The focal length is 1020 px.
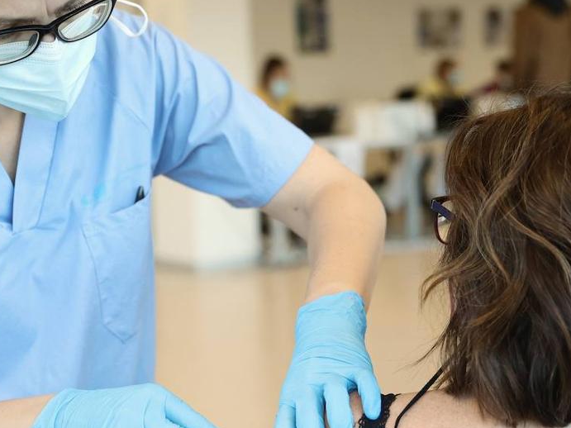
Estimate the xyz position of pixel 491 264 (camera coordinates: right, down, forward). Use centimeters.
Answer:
(19, 5, 95)

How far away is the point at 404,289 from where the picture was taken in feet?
17.0

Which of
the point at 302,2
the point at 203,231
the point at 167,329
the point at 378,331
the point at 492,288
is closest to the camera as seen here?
the point at 492,288

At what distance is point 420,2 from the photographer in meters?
10.3

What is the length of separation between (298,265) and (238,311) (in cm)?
130

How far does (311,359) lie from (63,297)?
0.99 ft

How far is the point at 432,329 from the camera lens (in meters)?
1.23

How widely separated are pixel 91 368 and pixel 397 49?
9.30 m

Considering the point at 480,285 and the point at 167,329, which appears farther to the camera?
the point at 167,329

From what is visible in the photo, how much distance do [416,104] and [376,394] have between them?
618 centimetres

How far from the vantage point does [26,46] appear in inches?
44.4

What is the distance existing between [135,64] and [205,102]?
11cm

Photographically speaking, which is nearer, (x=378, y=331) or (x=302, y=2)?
(x=378, y=331)

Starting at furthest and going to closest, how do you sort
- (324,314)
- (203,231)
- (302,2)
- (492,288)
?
(302,2) > (203,231) > (324,314) > (492,288)

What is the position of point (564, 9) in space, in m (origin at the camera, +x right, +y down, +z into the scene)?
(1.85, -1.36, 6.91)

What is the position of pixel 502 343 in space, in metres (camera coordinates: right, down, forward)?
(0.20, 0.12, 0.95)

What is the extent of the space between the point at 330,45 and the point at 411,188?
328cm

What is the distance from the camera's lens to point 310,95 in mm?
9875

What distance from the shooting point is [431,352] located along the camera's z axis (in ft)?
3.65

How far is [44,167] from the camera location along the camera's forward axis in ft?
4.00

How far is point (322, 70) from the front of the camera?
9.88 meters

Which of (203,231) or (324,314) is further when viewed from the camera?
(203,231)

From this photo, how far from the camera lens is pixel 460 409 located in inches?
39.1
